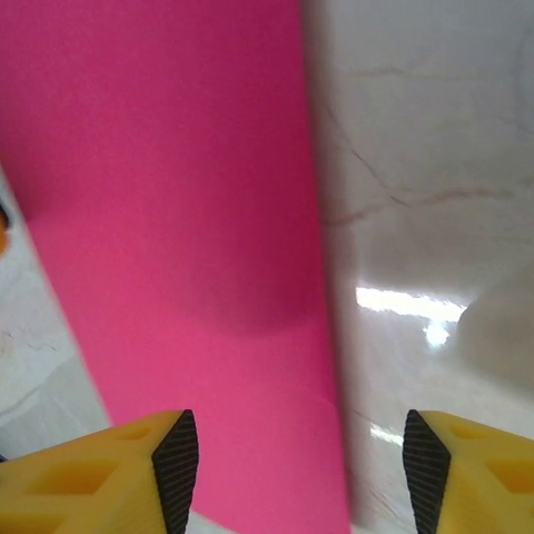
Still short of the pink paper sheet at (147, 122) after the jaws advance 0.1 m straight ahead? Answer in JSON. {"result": false}
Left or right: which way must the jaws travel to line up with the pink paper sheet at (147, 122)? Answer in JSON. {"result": "left"}
